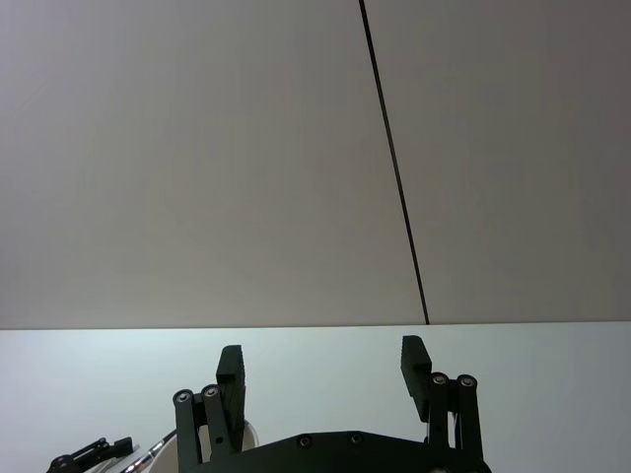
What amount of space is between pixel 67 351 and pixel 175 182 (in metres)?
0.44

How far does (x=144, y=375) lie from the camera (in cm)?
59.6

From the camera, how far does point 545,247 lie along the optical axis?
396 mm

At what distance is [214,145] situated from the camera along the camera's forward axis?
1.507 feet

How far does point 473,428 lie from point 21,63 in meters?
0.61

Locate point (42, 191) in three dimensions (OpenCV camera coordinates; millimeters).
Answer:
(-419, -70, 597)

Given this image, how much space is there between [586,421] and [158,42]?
55.8 centimetres

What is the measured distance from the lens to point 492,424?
369 millimetres

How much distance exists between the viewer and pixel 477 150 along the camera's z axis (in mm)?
365

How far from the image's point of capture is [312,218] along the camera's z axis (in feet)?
1.55

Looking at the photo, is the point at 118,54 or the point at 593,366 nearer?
the point at 593,366

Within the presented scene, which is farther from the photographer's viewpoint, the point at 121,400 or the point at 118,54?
the point at 121,400

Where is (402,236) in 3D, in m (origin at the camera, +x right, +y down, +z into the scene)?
(0.103, -0.001, 0.446)

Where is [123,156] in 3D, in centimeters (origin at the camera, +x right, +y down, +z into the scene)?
(-25.0, -10.7, 51.1)

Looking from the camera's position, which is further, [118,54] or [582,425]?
[118,54]

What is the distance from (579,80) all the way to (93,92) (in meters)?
0.51

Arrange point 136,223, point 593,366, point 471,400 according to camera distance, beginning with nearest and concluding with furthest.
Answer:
1. point 471,400
2. point 593,366
3. point 136,223

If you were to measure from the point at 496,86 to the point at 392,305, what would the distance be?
0.29 m

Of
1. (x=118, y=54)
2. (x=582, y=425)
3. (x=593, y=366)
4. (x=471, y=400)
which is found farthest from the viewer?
(x=118, y=54)

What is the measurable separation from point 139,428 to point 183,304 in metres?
0.19

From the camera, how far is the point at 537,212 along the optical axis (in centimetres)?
37.9

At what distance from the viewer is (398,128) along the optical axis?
38.0cm

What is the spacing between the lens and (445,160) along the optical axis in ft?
1.25
